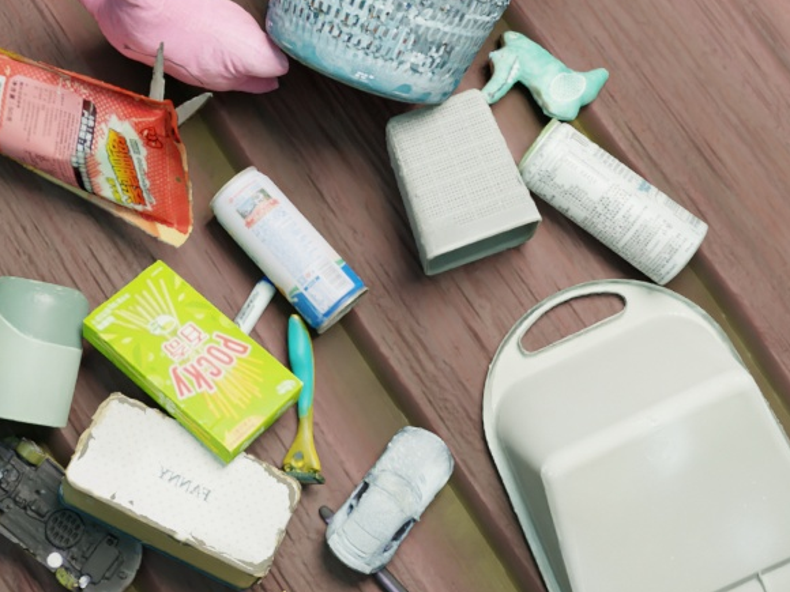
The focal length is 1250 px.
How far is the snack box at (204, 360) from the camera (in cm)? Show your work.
Opposite edges: (116, 293), (270, 426)
Actual span across the line of sight: about 15.6 cm
Span in the image = sqrt((270 - 116)^2 + (426 - 293)^2) = 203 px
Distance = focal length * actual span / span in the image = 1250 * 15.6 / 203 = 96.1 cm
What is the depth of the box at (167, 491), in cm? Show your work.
Opposite edges: (78, 440), (282, 540)
Actual span across the line of sight: about 17.1 cm
Span in the image = sqrt((282 - 78)^2 + (540 - 440)^2) = 227 px
Distance = focal length * actual span / span in the image = 1250 * 17.1 / 227 = 94.2 cm
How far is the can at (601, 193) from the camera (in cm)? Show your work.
Opposite edges: (530, 145), (689, 261)
Actual span across the line of sight: about 15.3 cm
Span in the image = sqrt((689 - 530)^2 + (261 - 145)^2) = 197 px
Distance = focal length * actual span / span in the image = 1250 * 15.3 / 197 = 97.1 cm
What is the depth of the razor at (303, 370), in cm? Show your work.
Opposite edges: (290, 314), (304, 484)
Actual span across the line of sight: about 13.4 cm
Span in the image = sqrt((304 - 290)^2 + (484 - 314)^2) = 171 px
Distance = focal length * actual span / span in the image = 1250 * 13.4 / 171 = 98.0 cm
